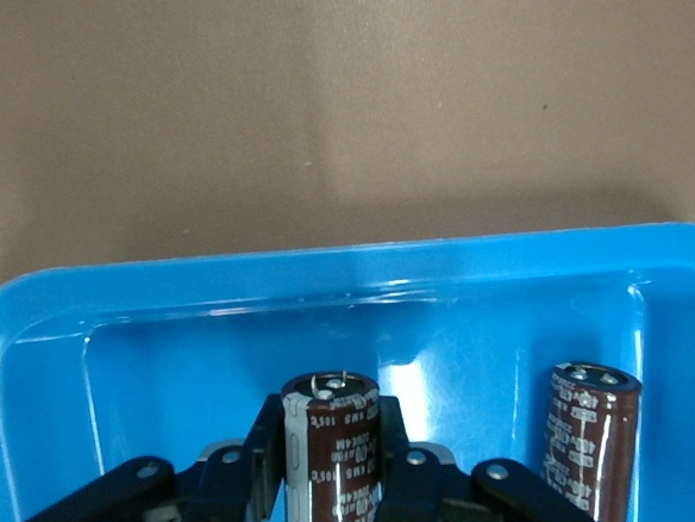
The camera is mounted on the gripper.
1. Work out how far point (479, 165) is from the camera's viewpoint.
It's 170 millimetres away.
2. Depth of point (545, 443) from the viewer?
174 millimetres or so.
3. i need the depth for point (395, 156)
The depth is 168 millimetres.
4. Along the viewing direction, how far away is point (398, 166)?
168 millimetres or so.
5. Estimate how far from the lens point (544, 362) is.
179 millimetres, roughly.
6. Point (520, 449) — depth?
It's 183 millimetres away.
